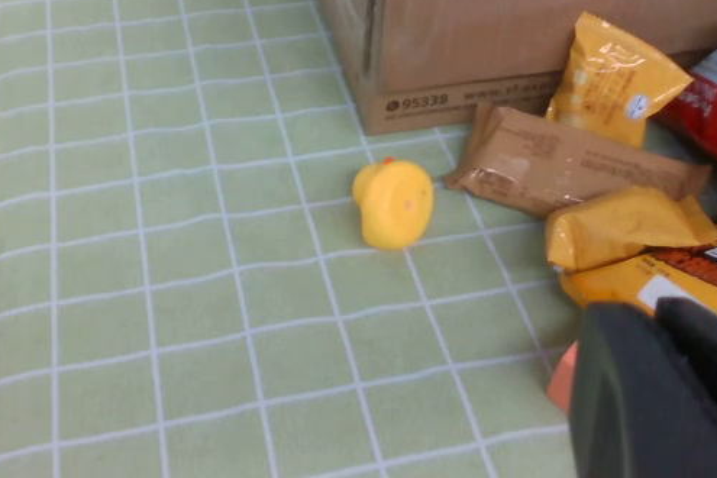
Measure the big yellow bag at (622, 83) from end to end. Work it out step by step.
Physical size: about 5.9 cm
Edge pixels: (568, 66), (669, 99)
Size in pixels = sqrt((669 - 568)^2 + (99 - 66)^2) = 106 px
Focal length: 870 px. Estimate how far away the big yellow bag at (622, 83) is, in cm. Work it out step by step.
Depth = focal length * physical size / size in pixels = 870 * 5.9 / 106 = 48.4 cm
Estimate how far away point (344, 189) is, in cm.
52.5
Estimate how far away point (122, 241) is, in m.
0.49
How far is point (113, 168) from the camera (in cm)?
53.5
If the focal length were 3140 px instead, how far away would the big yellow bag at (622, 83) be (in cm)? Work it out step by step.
Depth = focal length * physical size / size in pixels = 3140 * 5.9 / 106 = 174.8 cm
